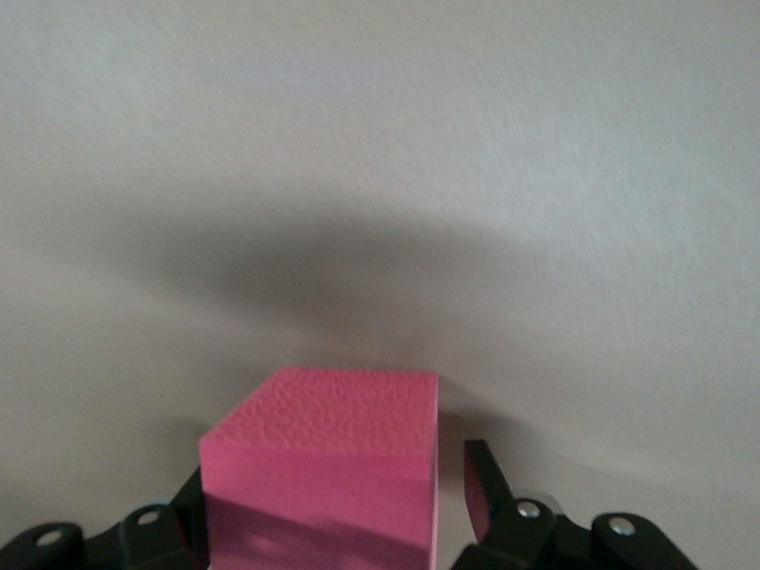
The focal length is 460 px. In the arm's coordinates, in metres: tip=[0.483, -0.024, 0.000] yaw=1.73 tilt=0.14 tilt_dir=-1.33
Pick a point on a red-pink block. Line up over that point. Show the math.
Red-pink block: pixel (327, 464)
Going straight down, the gripper lands at: (352, 454)
Offset right in the image ≈ 0.005 m (measured parallel to the ground, though from here the point appears left of the landing spot)
Offset up in the image ≈ 0.023 m (measured parallel to the ground, though from here the point appears below the landing spot)
Image right, in the arm's axes = (cos(yaw), sin(yaw)) = (cos(1.73), sin(1.73)) = (-0.159, 0.987)
Image up, in the arm's axes = (-sin(yaw), cos(yaw)) = (-0.987, -0.159)
Move = offset right * image right + offset up * image up = 0.005 * (-0.159, 0.987) + 0.023 * (-0.987, -0.159) = (-0.023, 0.001) m
New position = tip + move = (0.483, -0.024) + (-0.023, 0.001) = (0.460, -0.023) m
Length of the move = sqrt((-0.023)^2 + 0.001^2) = 0.023 m
Already lined up (within 0.02 m)? 0.023 >= 0.02, so no
